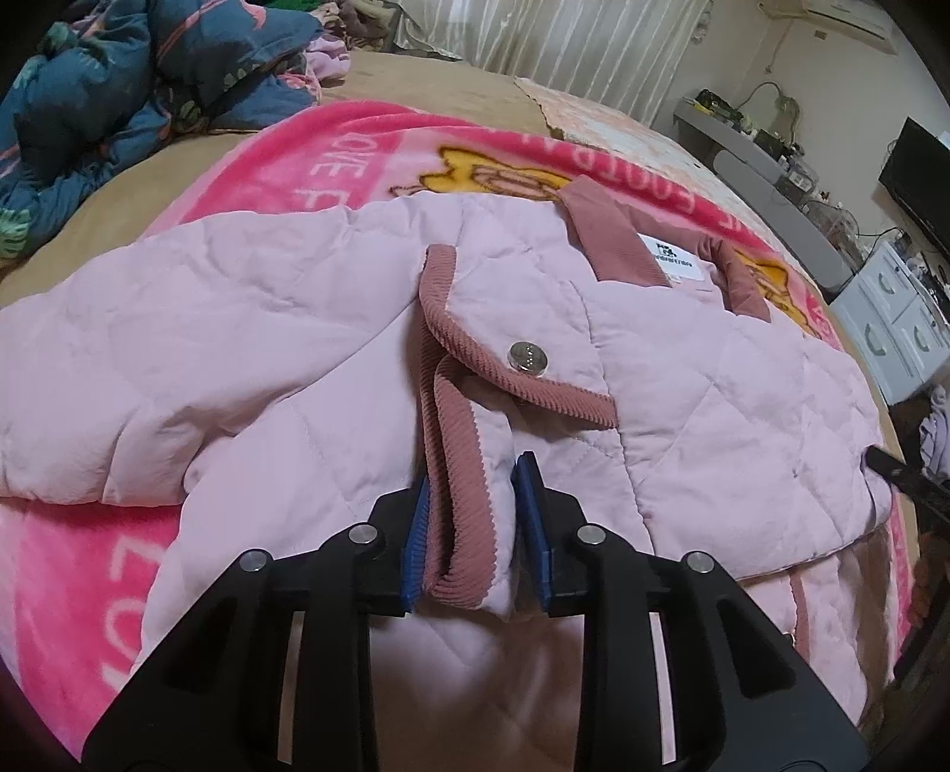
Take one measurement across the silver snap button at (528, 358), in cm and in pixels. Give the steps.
Actual size ≈ 1.4 cm
Opposite edges: (509, 352), (547, 364)
Size in pixels = √((547 - 509)² + (364 - 352)²) = 40 px
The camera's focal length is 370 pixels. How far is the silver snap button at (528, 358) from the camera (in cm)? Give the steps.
Depth = focal length × actual size / size in pixels = 370 × 1.4 / 40 = 12.9 cm
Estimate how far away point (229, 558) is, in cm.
7.8
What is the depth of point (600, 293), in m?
0.16
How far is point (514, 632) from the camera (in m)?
0.09
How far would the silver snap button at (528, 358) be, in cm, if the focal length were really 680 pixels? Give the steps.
Depth = focal length × actual size / size in pixels = 680 × 1.4 / 40 = 23.8 cm
